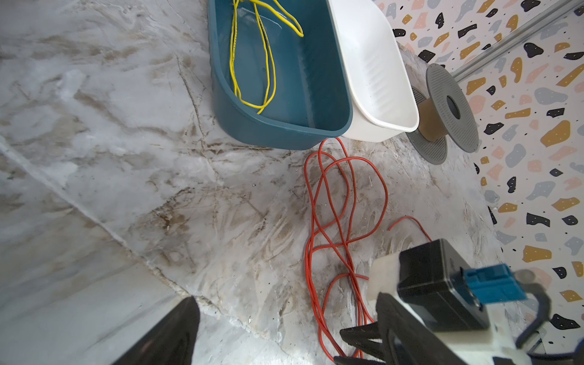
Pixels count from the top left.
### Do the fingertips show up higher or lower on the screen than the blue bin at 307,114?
lower

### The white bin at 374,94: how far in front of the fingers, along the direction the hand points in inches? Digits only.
14.8

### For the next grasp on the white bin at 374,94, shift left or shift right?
right

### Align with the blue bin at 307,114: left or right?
right

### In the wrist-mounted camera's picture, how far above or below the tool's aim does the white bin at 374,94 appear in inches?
up by 2.7

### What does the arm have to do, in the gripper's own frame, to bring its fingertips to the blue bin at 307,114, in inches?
right by 1.2, up by 1.9, forward by 9.9

